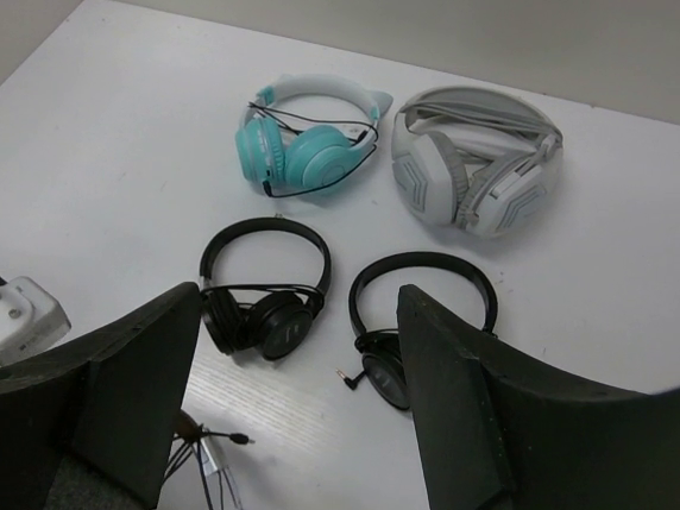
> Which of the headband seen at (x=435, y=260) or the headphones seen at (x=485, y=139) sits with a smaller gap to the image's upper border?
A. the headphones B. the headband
A.
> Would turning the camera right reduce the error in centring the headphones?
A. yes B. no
A.
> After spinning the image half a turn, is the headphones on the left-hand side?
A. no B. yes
B.
